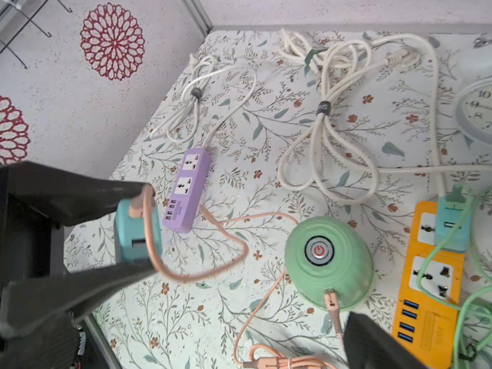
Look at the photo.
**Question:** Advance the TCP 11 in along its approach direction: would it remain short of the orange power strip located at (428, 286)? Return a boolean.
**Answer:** false

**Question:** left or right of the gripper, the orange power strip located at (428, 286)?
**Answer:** right

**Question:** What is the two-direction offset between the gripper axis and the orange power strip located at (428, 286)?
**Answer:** right by 9.0 in, then down by 5.9 in

